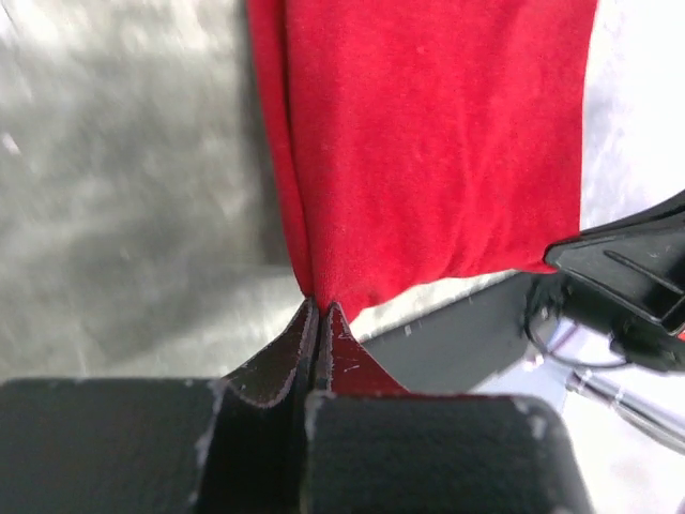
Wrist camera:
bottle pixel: not visible
